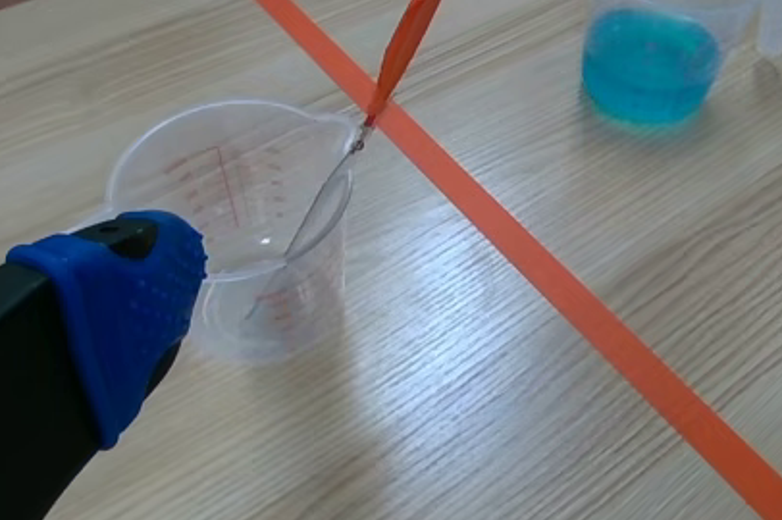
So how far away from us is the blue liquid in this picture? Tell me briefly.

The distance between the lens and the blue liquid is 402 millimeters.

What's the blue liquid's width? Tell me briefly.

To fit around the blue liquid, the fingers should spread 72 millimeters.

